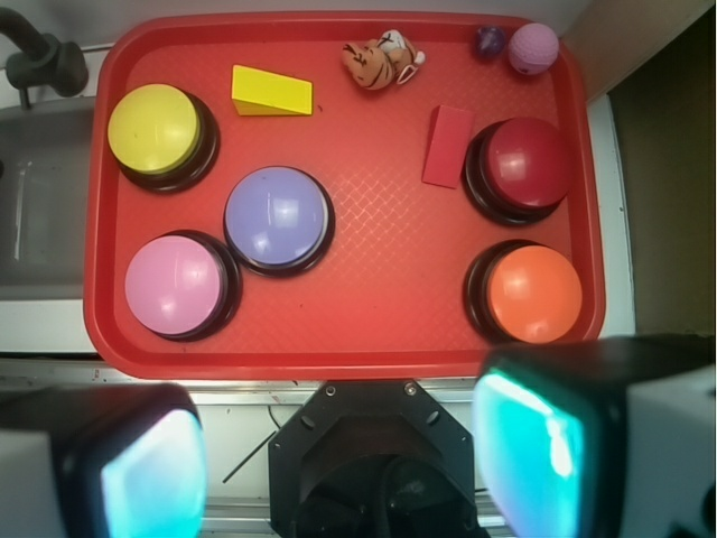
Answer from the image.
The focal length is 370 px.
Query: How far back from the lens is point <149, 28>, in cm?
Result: 29.3 cm
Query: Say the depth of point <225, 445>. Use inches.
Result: 11.3 in
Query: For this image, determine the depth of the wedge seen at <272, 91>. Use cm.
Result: 28.4 cm
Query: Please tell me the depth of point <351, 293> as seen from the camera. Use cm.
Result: 29.1 cm
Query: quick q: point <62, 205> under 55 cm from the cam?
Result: yes
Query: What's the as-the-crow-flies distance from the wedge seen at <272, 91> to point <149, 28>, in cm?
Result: 12.6 cm
